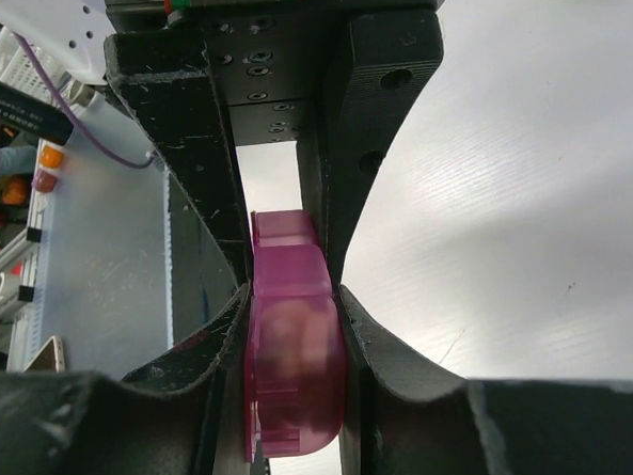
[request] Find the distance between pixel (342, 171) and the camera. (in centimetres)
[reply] Approx. 12.9 centimetres.
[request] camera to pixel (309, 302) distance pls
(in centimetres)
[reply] Approx. 11.5 centimetres.
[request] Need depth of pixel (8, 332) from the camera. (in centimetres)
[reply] Approx. 76.8 centimetres.
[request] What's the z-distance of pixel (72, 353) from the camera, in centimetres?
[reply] Approx. 60.0 centimetres.
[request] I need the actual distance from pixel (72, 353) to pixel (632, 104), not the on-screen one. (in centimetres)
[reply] Approx. 69.9 centimetres.
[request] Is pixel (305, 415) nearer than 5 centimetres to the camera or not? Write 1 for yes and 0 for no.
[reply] 0
